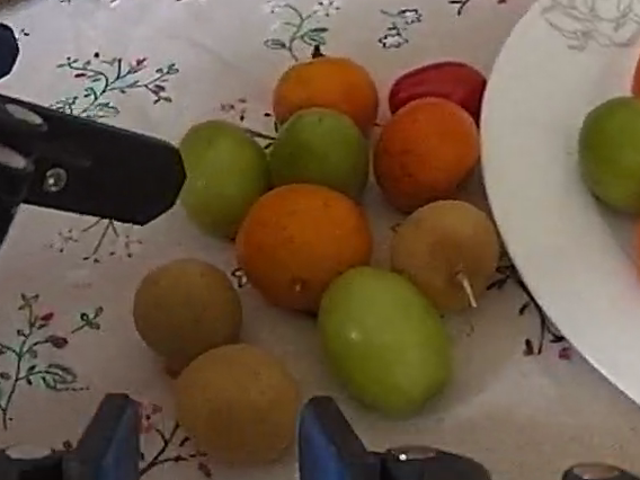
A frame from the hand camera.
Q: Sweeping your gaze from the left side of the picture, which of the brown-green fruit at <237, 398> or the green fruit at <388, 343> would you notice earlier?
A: the brown-green fruit
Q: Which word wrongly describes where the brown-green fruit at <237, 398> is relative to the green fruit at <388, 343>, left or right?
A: right
